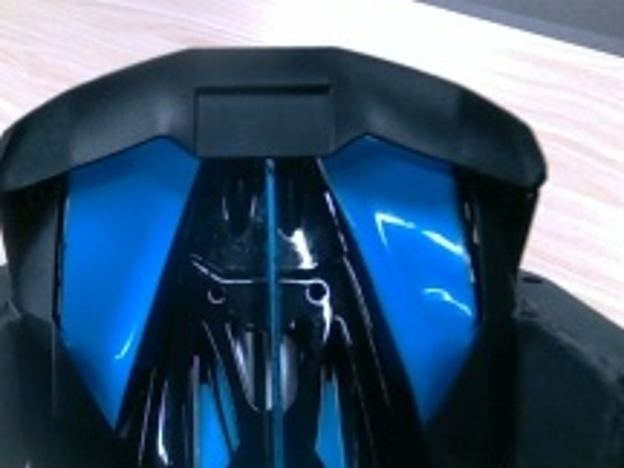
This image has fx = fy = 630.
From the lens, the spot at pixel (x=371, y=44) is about 39.5cm away.
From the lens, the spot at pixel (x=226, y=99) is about 7.7cm away.
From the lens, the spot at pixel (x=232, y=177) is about 7.9cm away.
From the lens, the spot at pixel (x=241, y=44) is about 41.1cm away.
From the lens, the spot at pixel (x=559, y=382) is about 7.6cm away.
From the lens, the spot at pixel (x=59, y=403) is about 6.9cm away.
